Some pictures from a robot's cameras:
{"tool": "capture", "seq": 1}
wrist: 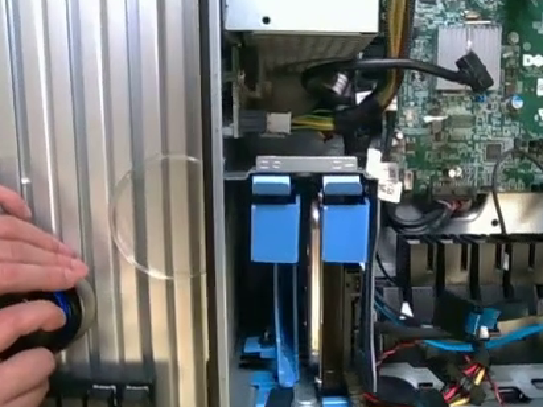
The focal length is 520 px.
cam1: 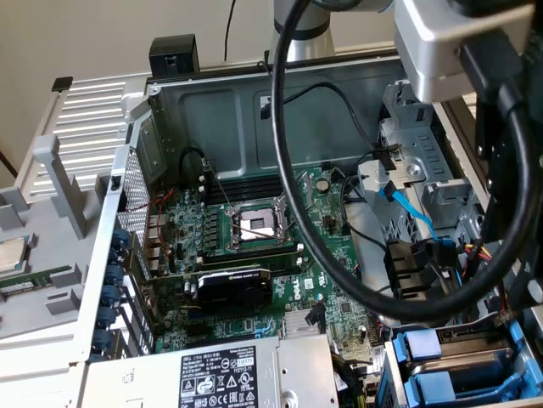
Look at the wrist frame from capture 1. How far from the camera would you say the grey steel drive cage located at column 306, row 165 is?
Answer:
Approximately 0.228 m
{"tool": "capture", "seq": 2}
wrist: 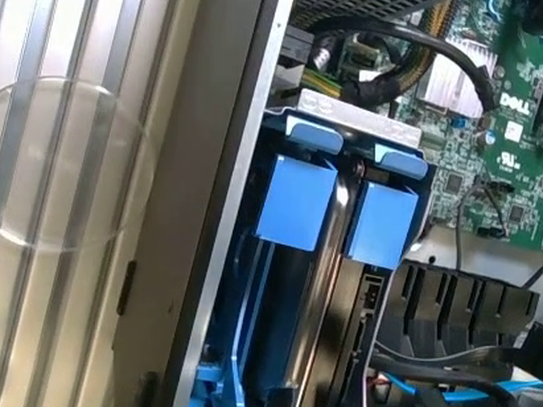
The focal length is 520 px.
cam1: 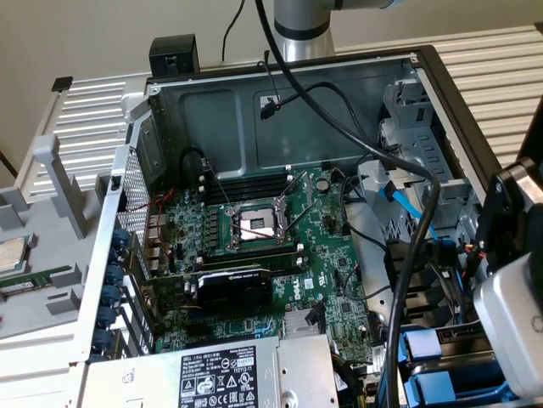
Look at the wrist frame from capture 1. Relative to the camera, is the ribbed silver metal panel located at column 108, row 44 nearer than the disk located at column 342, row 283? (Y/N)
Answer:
N
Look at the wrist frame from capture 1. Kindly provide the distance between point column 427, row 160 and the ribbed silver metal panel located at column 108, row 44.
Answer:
Approximately 0.244 m
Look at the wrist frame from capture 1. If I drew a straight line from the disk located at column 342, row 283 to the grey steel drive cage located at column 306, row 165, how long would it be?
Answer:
Approximately 0.058 m
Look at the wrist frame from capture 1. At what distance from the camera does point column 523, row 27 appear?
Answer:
Approximately 0.349 m
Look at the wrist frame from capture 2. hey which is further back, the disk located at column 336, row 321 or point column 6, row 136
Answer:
Point column 6, row 136
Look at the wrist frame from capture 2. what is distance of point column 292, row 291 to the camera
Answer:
Approximately 0.181 m
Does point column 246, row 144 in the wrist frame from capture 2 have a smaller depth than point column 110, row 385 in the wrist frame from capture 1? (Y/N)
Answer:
Y
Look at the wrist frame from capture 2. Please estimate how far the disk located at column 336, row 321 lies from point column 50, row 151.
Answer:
Approximately 0.194 m
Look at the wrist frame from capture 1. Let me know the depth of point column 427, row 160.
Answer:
Approximately 0.364 m
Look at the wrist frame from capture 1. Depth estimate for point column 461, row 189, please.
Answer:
Approximately 0.361 m
